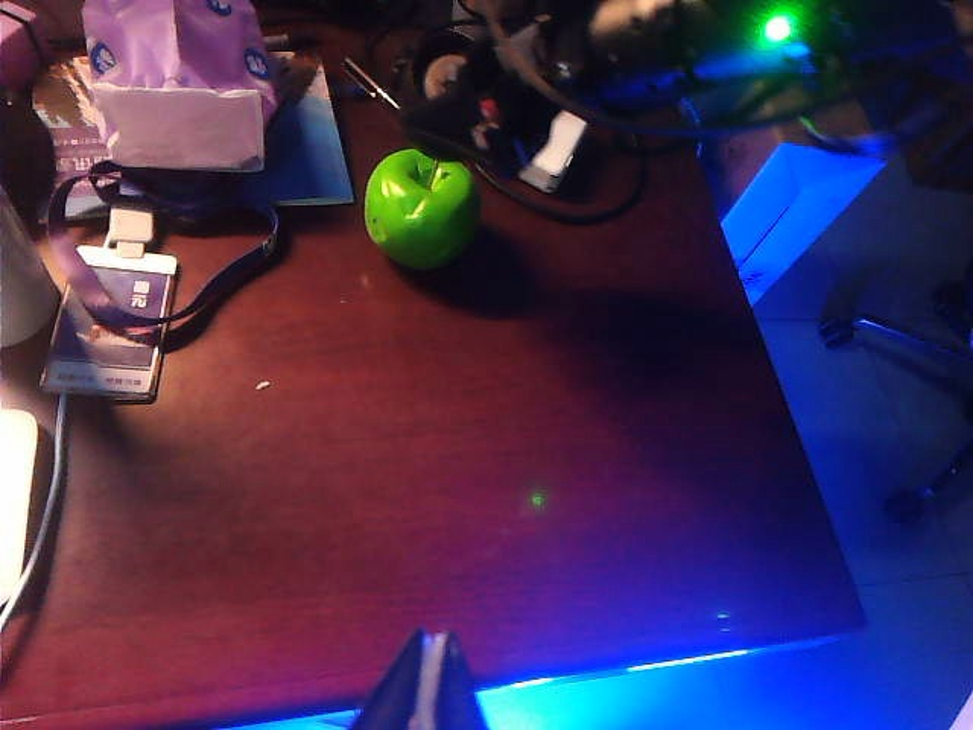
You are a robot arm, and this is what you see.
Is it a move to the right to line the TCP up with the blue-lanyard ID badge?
No.
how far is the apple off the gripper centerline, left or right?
Left 4.5 cm.
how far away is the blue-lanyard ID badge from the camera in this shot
About 42.8 cm.
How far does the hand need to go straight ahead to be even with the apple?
About 38.0 cm.
